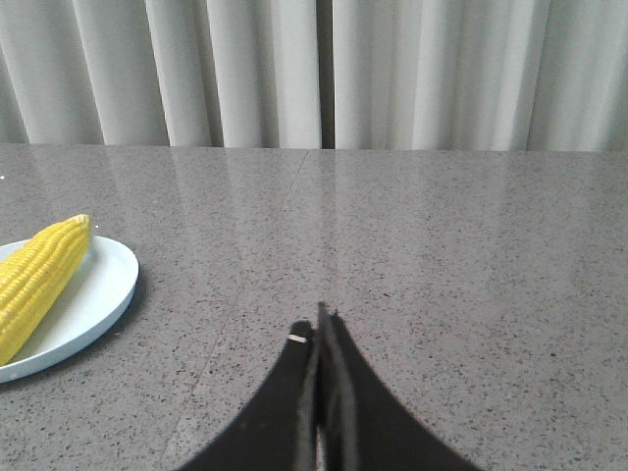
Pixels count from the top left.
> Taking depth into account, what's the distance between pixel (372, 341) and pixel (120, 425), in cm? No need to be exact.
Around 17 centimetres.
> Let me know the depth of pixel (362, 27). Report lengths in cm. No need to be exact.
The depth is 65 centimetres.
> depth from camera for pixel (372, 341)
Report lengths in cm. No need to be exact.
Looks like 35 centimetres.
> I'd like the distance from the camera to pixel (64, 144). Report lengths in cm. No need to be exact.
About 79 centimetres.
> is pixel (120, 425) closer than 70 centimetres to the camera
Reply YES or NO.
YES.
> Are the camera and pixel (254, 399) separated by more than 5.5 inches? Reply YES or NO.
NO.
